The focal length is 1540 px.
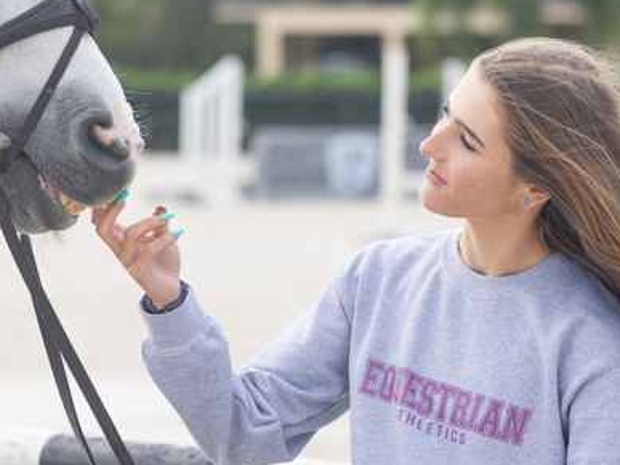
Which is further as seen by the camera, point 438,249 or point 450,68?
point 450,68

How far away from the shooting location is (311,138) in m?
21.0

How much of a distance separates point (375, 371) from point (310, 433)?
20 cm

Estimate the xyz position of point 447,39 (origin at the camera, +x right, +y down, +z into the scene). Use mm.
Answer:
(3603, -5081, 40973)

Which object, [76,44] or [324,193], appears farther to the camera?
[324,193]

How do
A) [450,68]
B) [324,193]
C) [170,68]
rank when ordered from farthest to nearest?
1. [170,68]
2. [324,193]
3. [450,68]

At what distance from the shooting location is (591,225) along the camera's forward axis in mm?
1677

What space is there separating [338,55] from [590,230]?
159ft

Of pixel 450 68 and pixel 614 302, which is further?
pixel 450 68

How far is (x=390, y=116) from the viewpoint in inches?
543

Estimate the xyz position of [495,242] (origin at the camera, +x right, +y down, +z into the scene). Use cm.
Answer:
(21, 1, 174)

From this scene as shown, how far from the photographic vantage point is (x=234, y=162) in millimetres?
20301

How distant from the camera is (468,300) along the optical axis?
1.72 meters

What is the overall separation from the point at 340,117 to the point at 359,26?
57.5 ft

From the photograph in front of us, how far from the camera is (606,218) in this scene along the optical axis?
168cm

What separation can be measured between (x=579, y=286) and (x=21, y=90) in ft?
2.27

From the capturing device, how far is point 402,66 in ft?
47.2

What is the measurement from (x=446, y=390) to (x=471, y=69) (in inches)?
14.5

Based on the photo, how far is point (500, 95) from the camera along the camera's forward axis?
1705 mm

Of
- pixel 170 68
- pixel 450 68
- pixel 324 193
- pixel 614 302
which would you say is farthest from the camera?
pixel 170 68

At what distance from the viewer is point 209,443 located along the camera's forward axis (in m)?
1.81

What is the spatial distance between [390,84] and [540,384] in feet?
40.4

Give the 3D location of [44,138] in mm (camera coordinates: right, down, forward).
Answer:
(-319, -112, 1828)
